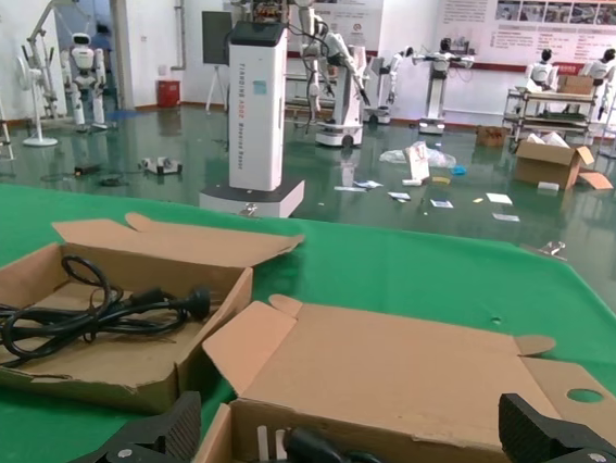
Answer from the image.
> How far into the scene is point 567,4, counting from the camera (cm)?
Approximately 564.2 cm.
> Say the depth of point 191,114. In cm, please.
Approximately 741.3 cm.
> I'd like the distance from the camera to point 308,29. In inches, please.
Approximately 102.8 in.
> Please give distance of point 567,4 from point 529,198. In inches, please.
Approximately 147.7 in.
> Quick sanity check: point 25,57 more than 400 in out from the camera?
Nope.
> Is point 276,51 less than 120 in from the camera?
Yep.
